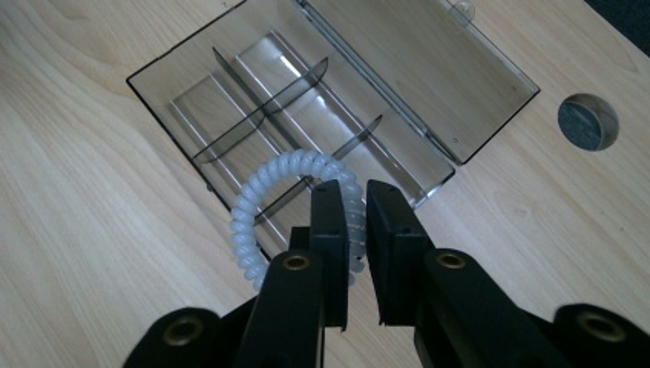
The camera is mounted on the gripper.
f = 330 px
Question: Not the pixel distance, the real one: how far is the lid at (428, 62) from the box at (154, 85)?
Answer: It comes to 22.1 centimeters.

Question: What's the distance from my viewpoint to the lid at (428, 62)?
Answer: Approximately 27.4 centimeters.

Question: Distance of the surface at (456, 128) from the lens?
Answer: Roughly 26.2 centimeters from the viewpoint.

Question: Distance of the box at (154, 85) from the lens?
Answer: 26.0 centimeters from the camera.

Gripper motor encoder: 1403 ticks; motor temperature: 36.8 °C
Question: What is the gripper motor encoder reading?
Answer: 1403 ticks

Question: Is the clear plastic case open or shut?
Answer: Open

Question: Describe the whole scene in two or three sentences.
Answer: A black two-fingered gripper reaches over a light wood-grain surface, with a pale coiled plastic loop at its fingertips. Beyond it is a transparent, smoky-grey plastic case with dividers inside. A round hole is visible in the surface on the right.

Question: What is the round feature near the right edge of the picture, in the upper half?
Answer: A hole in the tabletop

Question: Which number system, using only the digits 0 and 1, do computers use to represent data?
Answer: Binary

